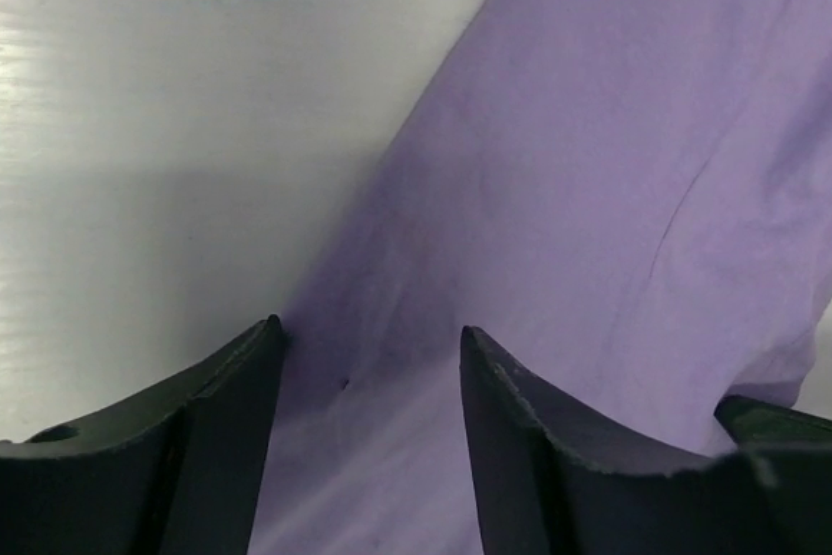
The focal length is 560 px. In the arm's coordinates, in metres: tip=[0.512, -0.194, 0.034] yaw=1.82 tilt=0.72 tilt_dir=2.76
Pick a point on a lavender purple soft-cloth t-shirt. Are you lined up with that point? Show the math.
Lavender purple soft-cloth t-shirt: pixel (613, 187)
Going straight down, the gripper lands at: (346, 314)
Gap right in the picture ≈ 0.099 m
Gap up in the picture ≈ 0.031 m
Picture right, in the arm's axes = (cos(yaw), sin(yaw)) = (cos(1.82), sin(1.82)) = (-0.247, 0.969)
Picture up, in the arm's axes = (-sin(yaw), cos(yaw)) = (-0.969, -0.247)
Move = gap right · picture right + gap up · picture up = 0.099 · (-0.247, 0.969) + 0.031 · (-0.969, -0.247) = (-0.054, 0.088) m
New position = tip + move = (0.512, -0.194) + (-0.054, 0.088) = (0.458, -0.106) m
Distance to move = √((-0.054)² + 0.088²) = 0.103 m
Lined up (within 0.02 m)? 0.103 ≥ 0.02, so no
